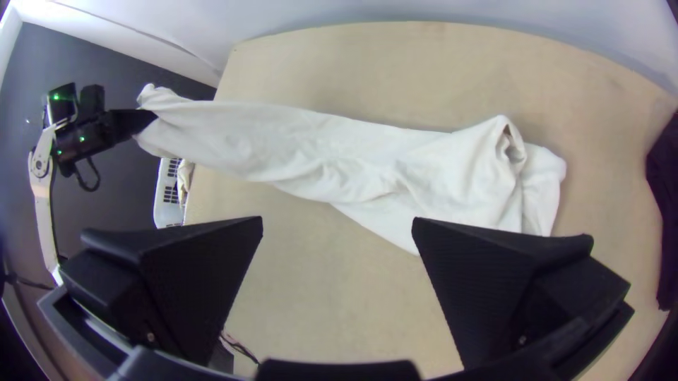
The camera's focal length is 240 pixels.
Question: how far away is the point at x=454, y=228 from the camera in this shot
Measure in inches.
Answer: 3 inches

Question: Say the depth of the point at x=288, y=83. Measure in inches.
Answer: 18 inches

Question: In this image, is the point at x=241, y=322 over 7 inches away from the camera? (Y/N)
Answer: Y

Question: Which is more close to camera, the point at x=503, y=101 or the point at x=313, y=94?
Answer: The point at x=503, y=101

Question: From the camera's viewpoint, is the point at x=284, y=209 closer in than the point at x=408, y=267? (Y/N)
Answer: N

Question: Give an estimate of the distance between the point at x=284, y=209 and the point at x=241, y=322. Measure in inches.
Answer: 13 inches

